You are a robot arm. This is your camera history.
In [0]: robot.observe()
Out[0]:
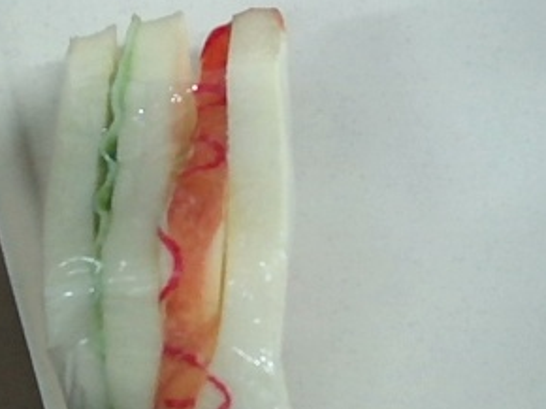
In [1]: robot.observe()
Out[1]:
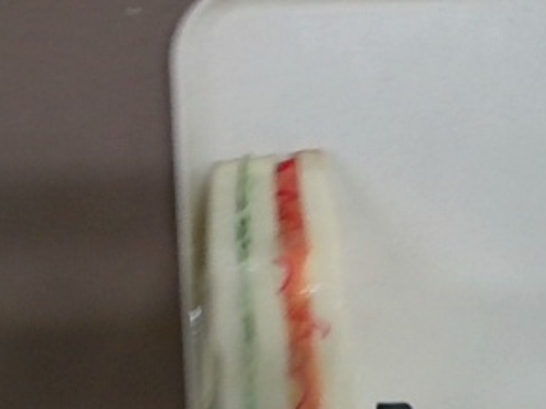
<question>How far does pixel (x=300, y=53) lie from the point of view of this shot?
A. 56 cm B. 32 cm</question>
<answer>B</answer>
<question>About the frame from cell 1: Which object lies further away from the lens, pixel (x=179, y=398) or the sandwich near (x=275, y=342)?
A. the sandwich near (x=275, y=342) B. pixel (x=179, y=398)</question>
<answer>B</answer>
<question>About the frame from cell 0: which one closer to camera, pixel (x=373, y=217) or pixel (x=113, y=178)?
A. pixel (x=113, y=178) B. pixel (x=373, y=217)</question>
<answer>A</answer>
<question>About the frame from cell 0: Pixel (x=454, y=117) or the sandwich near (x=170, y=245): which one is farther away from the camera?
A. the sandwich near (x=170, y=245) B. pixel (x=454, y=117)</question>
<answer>B</answer>
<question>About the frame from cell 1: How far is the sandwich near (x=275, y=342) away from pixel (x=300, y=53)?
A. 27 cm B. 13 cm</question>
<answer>B</answer>
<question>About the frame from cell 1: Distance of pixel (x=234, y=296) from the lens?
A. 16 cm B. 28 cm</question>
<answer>B</answer>
